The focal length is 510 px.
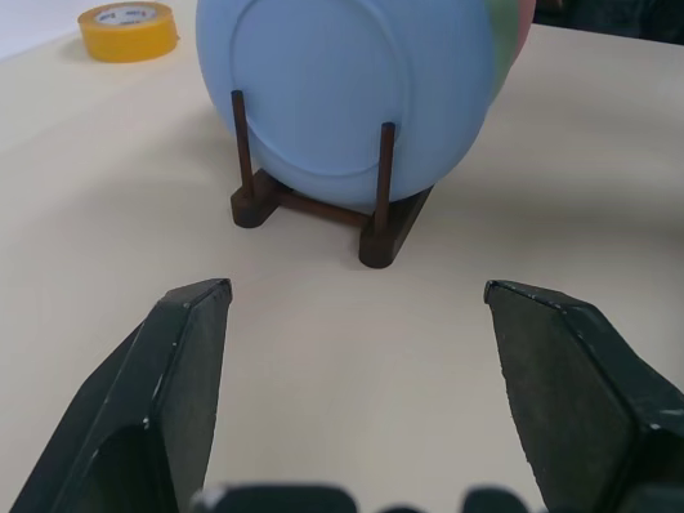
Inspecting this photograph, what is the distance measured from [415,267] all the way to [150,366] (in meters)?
0.249

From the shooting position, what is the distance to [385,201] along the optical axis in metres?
0.282

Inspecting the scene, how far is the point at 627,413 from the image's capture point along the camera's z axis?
0.063 m

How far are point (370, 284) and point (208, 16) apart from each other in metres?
0.167

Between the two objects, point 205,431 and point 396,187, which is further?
point 396,187

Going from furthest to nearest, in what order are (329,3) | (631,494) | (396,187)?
(396,187), (329,3), (631,494)

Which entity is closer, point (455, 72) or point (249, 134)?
point (455, 72)

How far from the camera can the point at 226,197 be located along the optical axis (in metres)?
0.347

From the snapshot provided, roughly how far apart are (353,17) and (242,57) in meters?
0.065

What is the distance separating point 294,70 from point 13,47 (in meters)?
0.465

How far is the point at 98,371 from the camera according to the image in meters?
0.066

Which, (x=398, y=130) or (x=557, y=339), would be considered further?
(x=398, y=130)

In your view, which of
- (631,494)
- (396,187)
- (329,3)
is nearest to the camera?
(631,494)

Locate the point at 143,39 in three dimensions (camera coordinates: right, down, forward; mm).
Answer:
(-208, -228, 523)

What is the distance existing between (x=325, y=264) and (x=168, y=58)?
367mm

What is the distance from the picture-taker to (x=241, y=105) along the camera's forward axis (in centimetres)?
27.4

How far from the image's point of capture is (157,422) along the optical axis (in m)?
0.060

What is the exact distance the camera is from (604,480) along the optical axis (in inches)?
2.63

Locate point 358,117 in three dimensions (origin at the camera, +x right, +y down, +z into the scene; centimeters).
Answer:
(0.9, -7.1, 26.4)

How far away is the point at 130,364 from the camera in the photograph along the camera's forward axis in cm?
6.6

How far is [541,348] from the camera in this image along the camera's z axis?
0.272ft

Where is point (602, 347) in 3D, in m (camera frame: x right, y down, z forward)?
(0.036, 0.013, 0.072)

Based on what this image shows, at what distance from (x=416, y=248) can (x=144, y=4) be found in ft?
1.517
